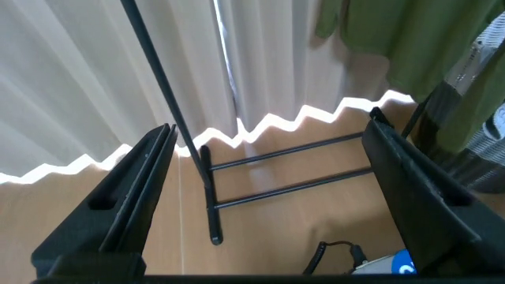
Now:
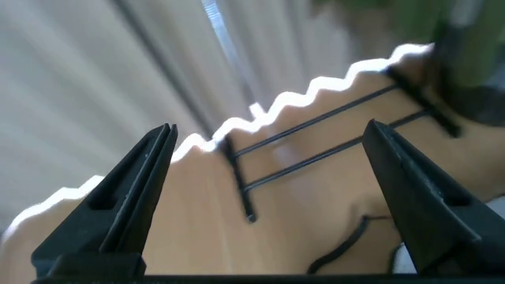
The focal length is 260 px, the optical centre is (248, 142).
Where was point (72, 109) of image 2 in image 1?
[39, 89]
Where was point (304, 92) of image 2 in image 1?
[292, 118]
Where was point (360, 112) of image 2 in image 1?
[342, 150]
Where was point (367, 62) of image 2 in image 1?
[357, 100]
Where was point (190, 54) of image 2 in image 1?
[184, 58]
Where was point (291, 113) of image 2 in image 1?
[275, 136]
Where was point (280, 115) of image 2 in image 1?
[263, 135]
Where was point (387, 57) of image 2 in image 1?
[376, 100]
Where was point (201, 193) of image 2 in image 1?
[167, 203]
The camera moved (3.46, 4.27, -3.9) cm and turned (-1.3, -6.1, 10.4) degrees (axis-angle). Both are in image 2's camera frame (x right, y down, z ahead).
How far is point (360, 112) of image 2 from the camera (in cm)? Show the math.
Match in image 1: (342, 150)
Lens distortion: small
Corrected for the turn = (342, 150) rotated by (1.3, 6.1, -10.4) degrees = (374, 124)
Disparity in x = 374 - 360 = 14 px
Pixels from centre = 374 - 248 = 126 px
Depth = (focal length * move right - pixels from centre * move ahead) / disparity = (260 * 3.46 - 126 * (-3.9)) / 14 = (899.6 - (-491.4)) / 14 = 1391 / 14 = 99.4 cm
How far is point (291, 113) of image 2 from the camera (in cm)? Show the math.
Match in image 1: (275, 136)
Lens distortion: small
Corrected for the turn = (275, 136) rotated by (1.3, 6.1, -10.4) degrees = (301, 123)
Disparity in x = 301 - 291 = 10 px
Pixels from centre = 301 - 248 = 53 px
Depth = (focal length * move right - pixels from centre * move ahead) / disparity = (260 * 3.46 - 53 * (-3.9)) / 10 = (899.6 - (-206.7)) / 10 = 1106.3 / 10 = 110.6 cm
